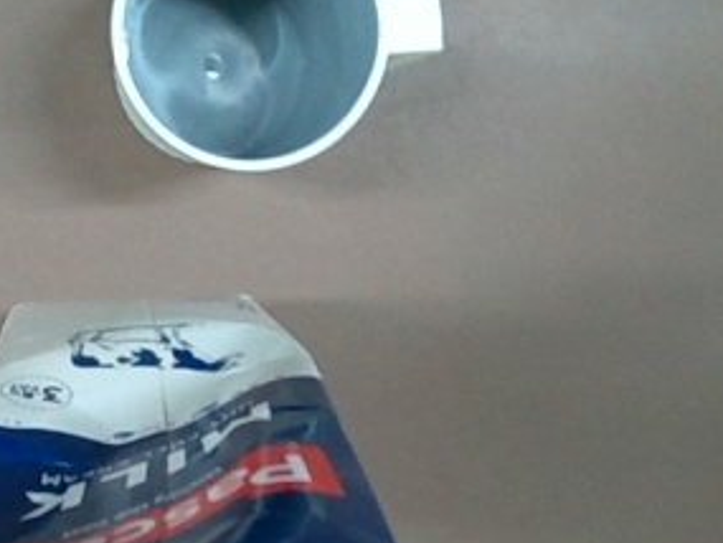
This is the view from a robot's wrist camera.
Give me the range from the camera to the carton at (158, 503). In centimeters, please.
Around 13.8 cm.
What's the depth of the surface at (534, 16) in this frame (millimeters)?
Around 410 mm.
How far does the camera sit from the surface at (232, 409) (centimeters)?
Around 17.6 cm.
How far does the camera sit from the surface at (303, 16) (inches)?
Around 14.3 in.
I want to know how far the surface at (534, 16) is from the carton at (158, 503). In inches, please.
Around 12.5 in.
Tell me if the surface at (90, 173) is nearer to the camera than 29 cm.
No.
